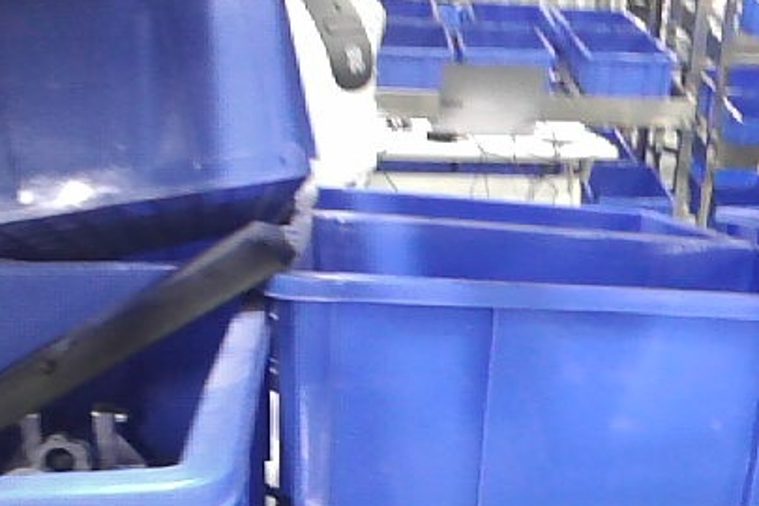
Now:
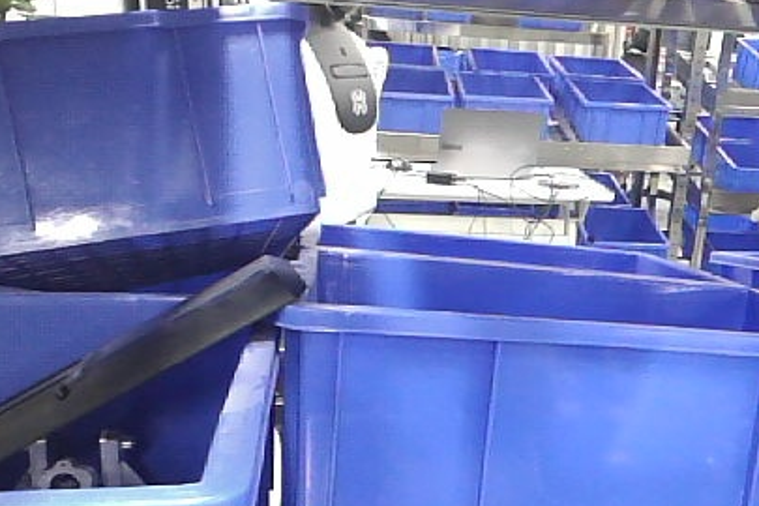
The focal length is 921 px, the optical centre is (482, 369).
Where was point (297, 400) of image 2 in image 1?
[290, 370]
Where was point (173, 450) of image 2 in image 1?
[169, 421]
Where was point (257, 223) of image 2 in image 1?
[248, 188]
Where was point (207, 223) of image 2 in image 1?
[196, 189]
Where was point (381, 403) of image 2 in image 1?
[377, 374]
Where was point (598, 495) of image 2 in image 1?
[601, 464]
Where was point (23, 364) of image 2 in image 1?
[13, 337]
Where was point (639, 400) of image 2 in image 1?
[643, 366]
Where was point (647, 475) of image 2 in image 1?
[651, 442]
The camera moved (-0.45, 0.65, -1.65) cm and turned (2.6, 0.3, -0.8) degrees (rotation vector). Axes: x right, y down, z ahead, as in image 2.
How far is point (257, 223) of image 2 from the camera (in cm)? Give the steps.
In image 1: (248, 188)
Lens distortion: small
With the camera's turn undone = (248, 188) rotated by (-2.6, -0.3, 0.8) degrees = (247, 228)
Shift in x = 247 - 257 = -10 px
Pixels from centre = 247 - 482 = -235 px
Depth = (focal length * move right - pixels from centre * move ahead) / shift = (921 * (-0.45) - (-235) * (-1.65)) / (-10) = (-414.45 - 387.75) / (-10) = -802.2 / (-10) = 80.2 cm
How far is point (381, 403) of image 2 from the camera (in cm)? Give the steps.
In image 1: (377, 374)
Lens distortion: small
With the camera's turn undone = (377, 374) rotated by (-2.6, -0.3, 0.8) degrees = (372, 414)
Shift in y = 414 - 403 = 11 px
Pixels from centre = 414 - 369 = 45 px
Depth = (focal length * move down - pixels from centre * move ahead) / shift = (921 * 0.65 - 45 * (-1.65)) / 11 = (598.65 - (-74.25)) / 11 = 672.9 / 11 = 61.2 cm
